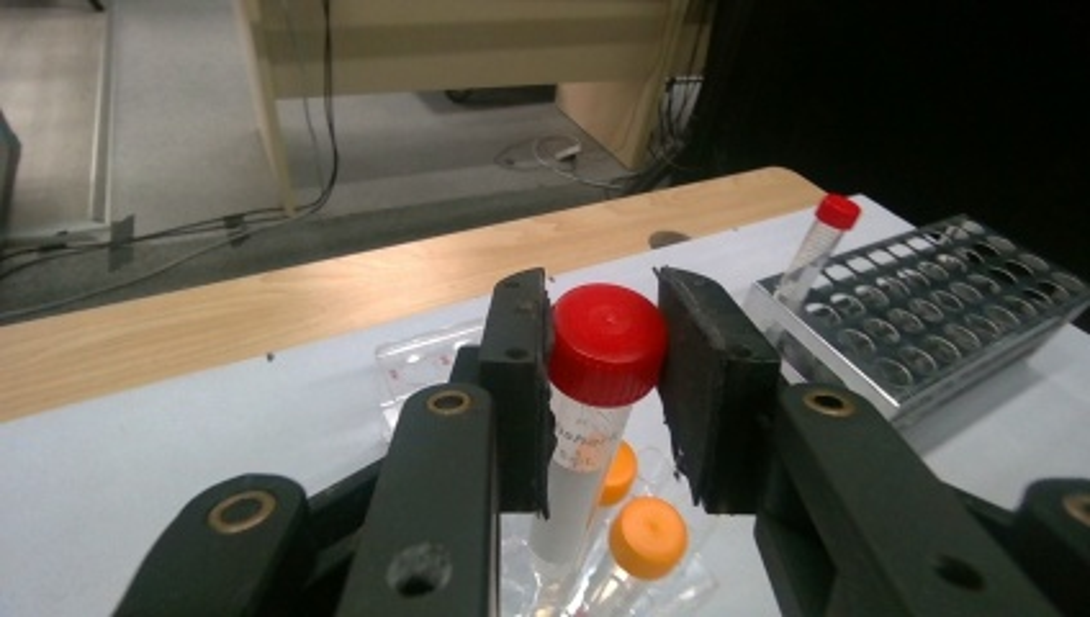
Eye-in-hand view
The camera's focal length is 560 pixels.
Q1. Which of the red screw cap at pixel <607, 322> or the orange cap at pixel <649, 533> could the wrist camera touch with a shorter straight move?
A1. the red screw cap

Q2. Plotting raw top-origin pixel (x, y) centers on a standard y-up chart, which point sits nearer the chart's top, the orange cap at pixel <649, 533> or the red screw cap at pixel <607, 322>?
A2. the orange cap

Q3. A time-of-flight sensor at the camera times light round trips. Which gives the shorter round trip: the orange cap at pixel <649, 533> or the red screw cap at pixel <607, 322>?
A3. the red screw cap

